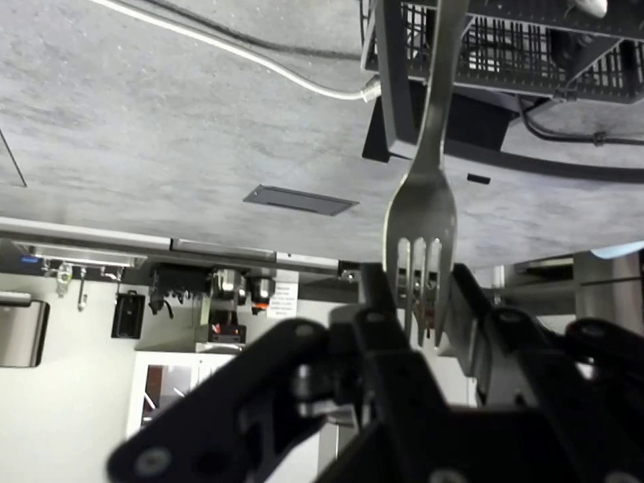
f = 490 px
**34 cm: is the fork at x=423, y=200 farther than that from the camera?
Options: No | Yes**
No

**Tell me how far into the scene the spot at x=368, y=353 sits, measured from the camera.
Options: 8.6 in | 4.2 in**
4.2 in

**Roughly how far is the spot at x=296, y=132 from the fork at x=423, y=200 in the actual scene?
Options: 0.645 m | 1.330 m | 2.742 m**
0.645 m

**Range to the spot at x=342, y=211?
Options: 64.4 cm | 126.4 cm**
126.4 cm

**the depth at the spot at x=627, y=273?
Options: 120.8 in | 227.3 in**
120.8 in

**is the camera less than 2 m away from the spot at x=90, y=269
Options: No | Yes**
No

